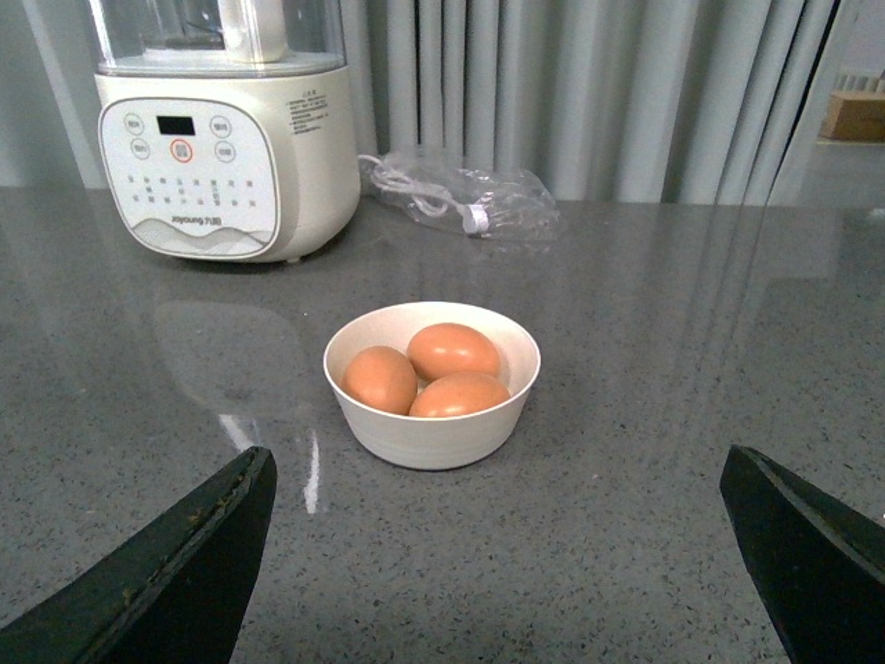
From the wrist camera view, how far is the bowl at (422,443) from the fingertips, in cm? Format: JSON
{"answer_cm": 17.1}
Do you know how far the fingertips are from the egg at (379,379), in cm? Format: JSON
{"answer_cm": 19.8}
